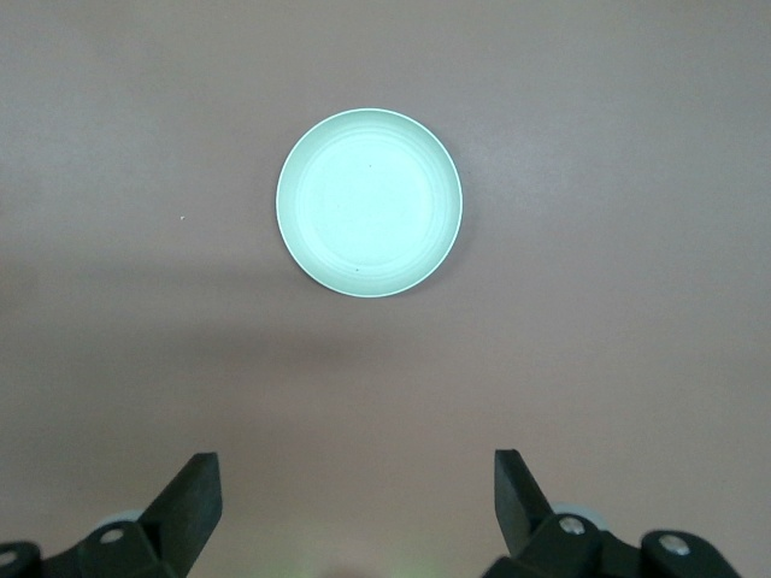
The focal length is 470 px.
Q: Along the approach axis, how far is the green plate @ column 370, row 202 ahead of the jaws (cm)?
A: 43.0 cm
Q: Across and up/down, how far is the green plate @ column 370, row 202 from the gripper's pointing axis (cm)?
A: 0.7 cm left and 12.0 cm up
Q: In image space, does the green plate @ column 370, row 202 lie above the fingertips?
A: yes
